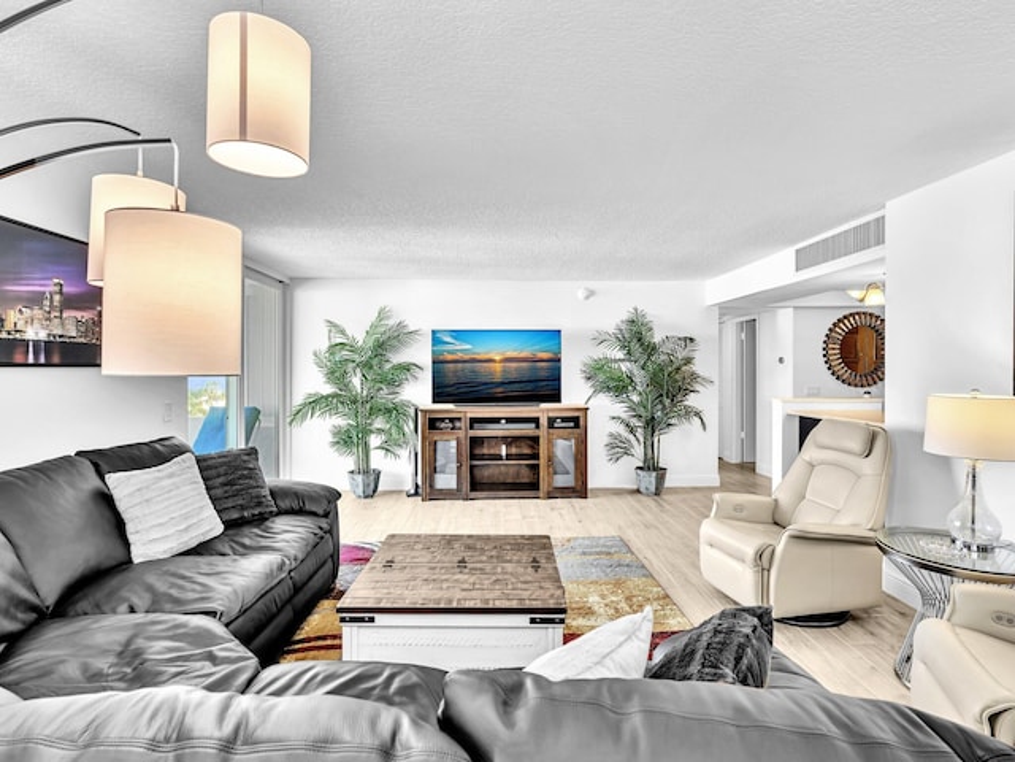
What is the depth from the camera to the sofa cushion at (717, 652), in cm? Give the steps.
Opposite edges: (654, 649), (772, 659)
True span across the view ≈ 23.4 cm
Span in pixels = √((772 - 654)² + (659 - 649)²) = 118 px
Focal length ≈ 580 px
Depth = focal length × true span / span in pixels = 580 × 23.4 / 118 = 115.0 cm
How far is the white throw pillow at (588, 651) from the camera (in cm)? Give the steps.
Opposite edges: (523, 671), (653, 619)
True span across the view ≈ 26.2 cm
Span in pixels = √((653 - 523)² + (671 - 619)²) = 140 px
Depth = focal length × true span / span in pixels = 580 × 26.2 / 140 = 108.5 cm
